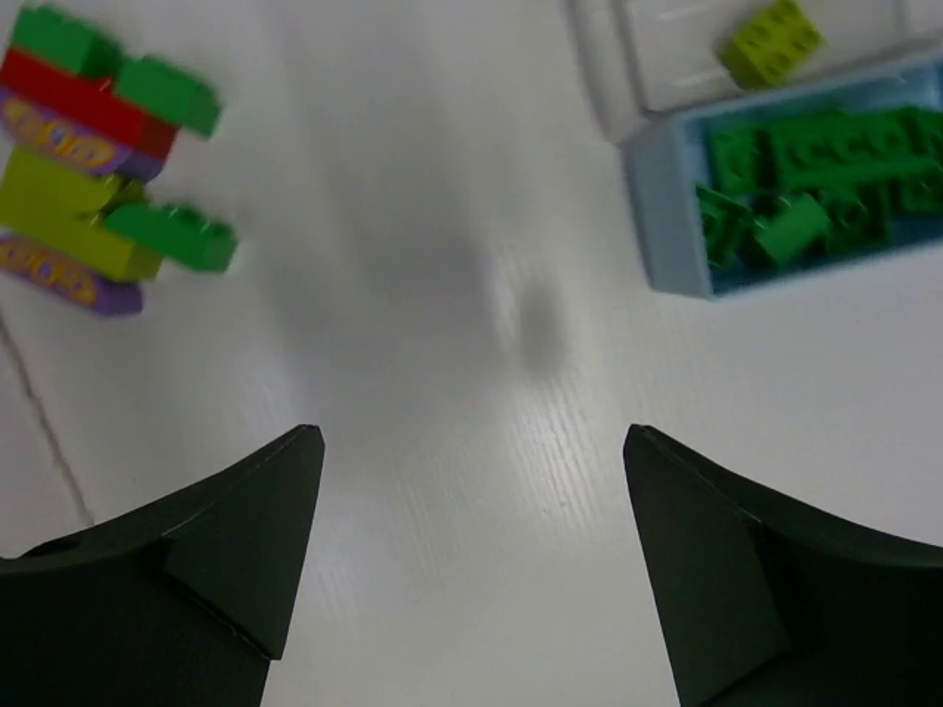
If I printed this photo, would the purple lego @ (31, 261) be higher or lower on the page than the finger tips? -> higher
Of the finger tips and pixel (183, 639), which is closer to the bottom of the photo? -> pixel (183, 639)
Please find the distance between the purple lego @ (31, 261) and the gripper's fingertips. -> 24.5cm
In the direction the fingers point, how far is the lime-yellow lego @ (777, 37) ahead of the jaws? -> 20.6cm
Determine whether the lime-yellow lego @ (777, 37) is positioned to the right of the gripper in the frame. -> yes
